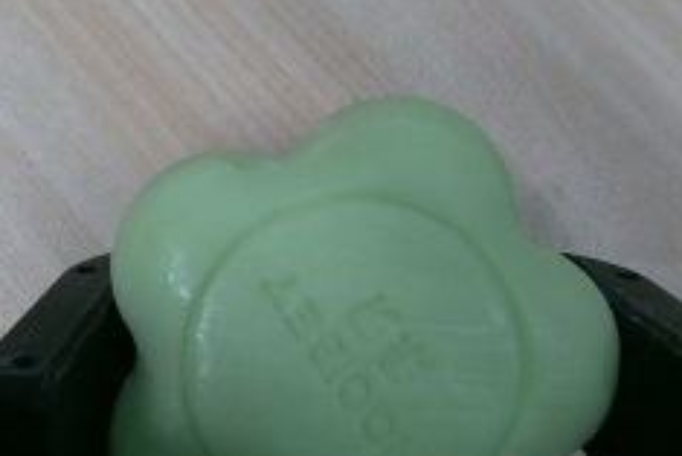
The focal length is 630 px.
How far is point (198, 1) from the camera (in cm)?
11.1
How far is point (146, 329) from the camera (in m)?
0.068
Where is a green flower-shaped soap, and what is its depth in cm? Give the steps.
Position in the image: (375, 370)
Opposite edges: (137, 345), (613, 345)
Apparent span = 613 - 137 = 476 px
True span ~ 5.3 cm
Distance = focal length * true span / apparent span = 630 * 5.3 / 476 = 7.0 cm
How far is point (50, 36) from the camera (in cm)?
11.1
